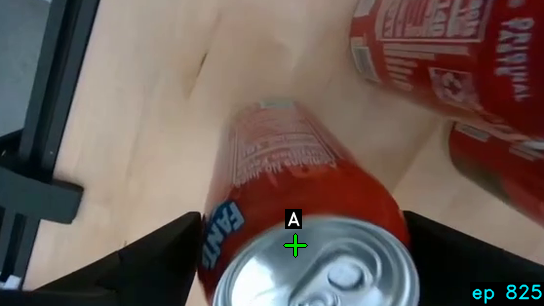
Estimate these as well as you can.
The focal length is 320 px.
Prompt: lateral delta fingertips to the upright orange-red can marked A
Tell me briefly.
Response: Measured left/right from the fingertips, the upright orange-red can marked A sits 0.5 cm left.

